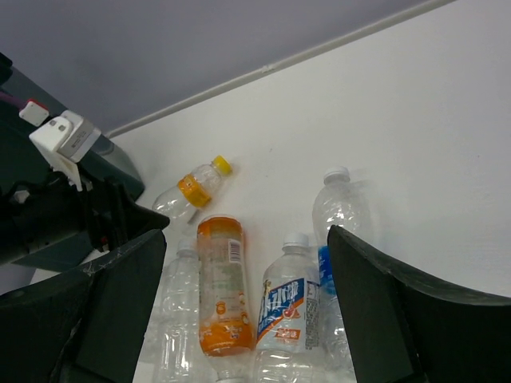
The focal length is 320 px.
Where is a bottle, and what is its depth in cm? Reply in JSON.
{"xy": [226, 330], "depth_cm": 34.8}
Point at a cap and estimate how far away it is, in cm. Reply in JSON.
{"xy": [220, 163], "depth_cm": 52.9}
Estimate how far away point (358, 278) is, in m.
0.105
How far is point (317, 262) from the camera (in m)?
0.377
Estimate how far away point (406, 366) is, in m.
0.072
